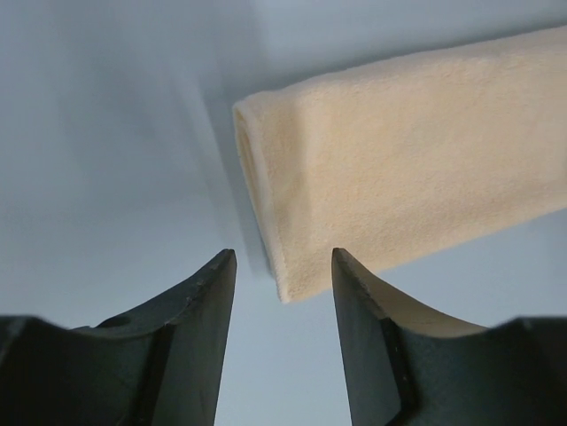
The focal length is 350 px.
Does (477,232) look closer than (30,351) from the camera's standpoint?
No

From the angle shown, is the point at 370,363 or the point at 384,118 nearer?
the point at 370,363

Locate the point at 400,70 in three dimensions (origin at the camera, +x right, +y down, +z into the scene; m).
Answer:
(0.057, -0.068, 0.168)

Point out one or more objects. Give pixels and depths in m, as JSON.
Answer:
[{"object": "cream towel", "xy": [399, 151], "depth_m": 0.186}]

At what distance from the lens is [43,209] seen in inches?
6.21

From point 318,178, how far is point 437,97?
0.07 metres

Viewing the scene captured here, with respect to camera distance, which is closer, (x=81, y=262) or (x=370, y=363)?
(x=370, y=363)

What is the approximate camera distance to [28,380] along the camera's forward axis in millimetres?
36

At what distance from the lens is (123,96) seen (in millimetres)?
152

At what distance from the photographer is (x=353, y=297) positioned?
0.10 metres

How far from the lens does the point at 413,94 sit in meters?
0.17

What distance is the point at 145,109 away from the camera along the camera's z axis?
156 millimetres

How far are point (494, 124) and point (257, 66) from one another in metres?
0.14

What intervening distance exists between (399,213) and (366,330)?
12.2 centimetres

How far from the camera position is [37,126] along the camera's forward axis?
0.480 feet

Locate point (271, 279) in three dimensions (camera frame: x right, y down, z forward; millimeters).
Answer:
(-8, 40, 204)

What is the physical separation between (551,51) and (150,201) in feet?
0.75

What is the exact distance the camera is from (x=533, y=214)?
0.751 feet
